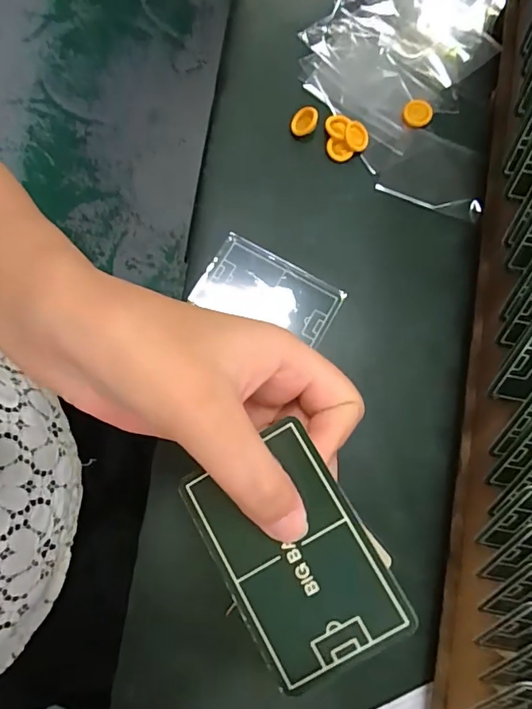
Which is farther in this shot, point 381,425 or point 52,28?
point 52,28

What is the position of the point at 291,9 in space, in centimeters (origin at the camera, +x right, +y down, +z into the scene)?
(1.9, -26.3, 37.5)

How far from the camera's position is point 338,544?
17.6cm

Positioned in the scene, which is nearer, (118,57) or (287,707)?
(287,707)

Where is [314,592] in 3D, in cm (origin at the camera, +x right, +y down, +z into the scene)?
(1.7, 8.5, 17.5)

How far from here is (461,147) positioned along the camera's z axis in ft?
1.156

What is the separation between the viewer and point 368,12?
0.362m

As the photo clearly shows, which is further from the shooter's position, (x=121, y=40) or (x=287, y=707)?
(x=121, y=40)

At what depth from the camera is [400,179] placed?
345 mm

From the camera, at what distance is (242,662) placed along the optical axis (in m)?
0.275

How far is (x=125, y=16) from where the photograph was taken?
1.305 meters

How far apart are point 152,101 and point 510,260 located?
121.0 cm

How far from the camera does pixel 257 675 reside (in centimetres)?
27.3

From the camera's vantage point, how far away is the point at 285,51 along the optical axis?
0.361 meters

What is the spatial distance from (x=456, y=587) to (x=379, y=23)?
0.384 m

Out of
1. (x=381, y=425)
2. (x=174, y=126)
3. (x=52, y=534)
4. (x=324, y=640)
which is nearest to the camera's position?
(x=324, y=640)

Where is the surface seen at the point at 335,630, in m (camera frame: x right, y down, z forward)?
(0.024, 0.097, 0.171)

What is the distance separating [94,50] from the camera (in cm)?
123.5

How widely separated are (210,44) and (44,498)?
1.315 meters

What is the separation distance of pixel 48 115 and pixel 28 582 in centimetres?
119.8

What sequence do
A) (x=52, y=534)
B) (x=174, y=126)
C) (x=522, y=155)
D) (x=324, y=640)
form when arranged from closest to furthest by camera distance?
(x=324, y=640) → (x=522, y=155) → (x=52, y=534) → (x=174, y=126)

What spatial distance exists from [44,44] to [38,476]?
4.266ft
